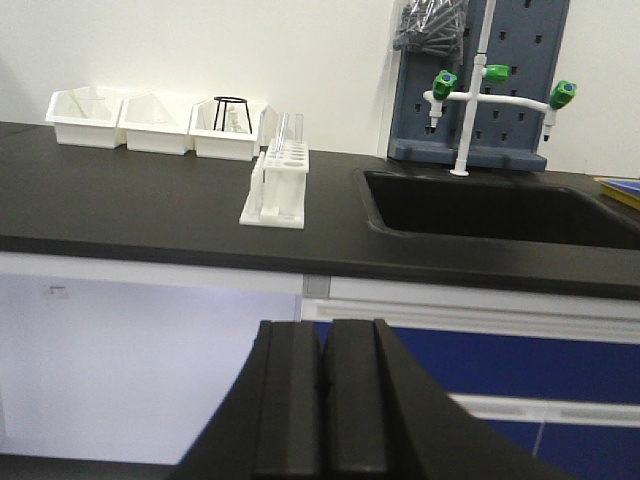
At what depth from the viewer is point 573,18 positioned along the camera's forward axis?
4.185ft

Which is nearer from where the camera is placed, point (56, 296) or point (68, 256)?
point (68, 256)

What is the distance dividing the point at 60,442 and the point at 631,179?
5.378 feet

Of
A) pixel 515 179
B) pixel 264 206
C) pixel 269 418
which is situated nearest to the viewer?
pixel 269 418

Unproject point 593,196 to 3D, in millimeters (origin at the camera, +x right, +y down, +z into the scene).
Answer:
(622, -63, 1134)

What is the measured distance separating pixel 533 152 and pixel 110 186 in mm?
1044

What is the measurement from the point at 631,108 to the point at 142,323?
53.52 inches

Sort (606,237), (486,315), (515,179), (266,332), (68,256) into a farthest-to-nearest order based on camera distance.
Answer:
(515,179), (606,237), (486,315), (68,256), (266,332)

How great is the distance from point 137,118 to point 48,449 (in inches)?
32.23

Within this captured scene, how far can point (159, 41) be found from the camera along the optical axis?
1280 millimetres

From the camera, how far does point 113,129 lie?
113.0cm

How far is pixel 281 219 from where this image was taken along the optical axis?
29.83 inches

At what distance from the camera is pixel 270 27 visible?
4.164 ft

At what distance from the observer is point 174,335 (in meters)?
1.093

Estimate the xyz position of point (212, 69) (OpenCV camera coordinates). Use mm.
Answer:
(-277, -405, 1303)

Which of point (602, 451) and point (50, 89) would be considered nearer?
point (602, 451)

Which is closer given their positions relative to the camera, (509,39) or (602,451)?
(602,451)

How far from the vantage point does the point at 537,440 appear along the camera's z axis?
2.545 ft

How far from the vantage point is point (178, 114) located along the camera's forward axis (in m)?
1.326

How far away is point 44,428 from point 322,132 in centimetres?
99.5

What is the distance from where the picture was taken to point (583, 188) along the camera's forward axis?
3.950 feet

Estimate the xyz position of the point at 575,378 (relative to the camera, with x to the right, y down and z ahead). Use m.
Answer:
(0.381, 0.229, 0.743)

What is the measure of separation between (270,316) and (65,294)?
0.434 metres
